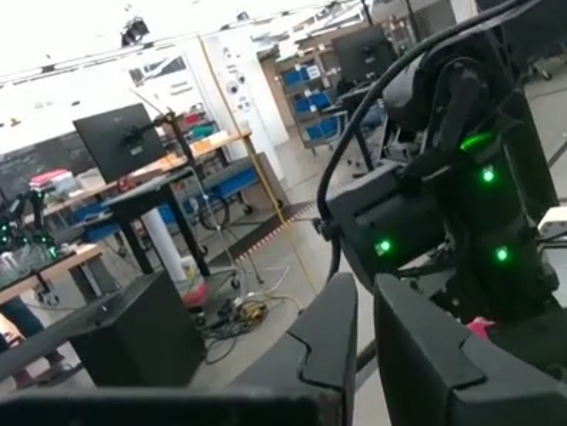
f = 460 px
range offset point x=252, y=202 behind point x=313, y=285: 7 feet.
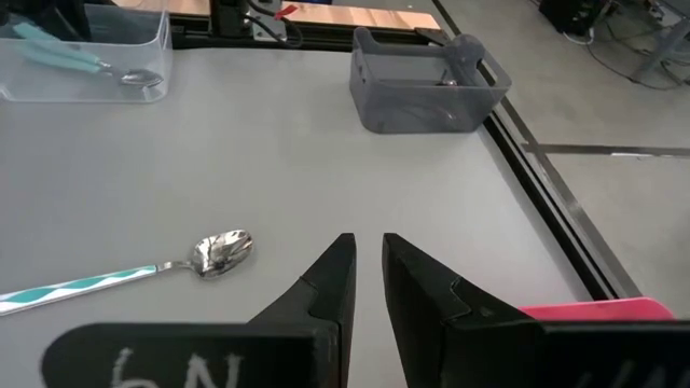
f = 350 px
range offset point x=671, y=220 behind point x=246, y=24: 4 feet.
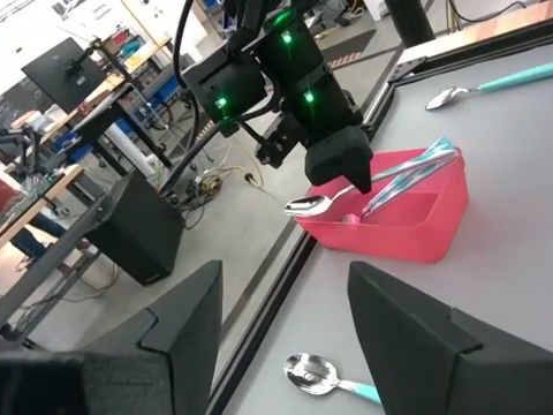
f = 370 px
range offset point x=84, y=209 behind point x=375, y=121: 8 feet.
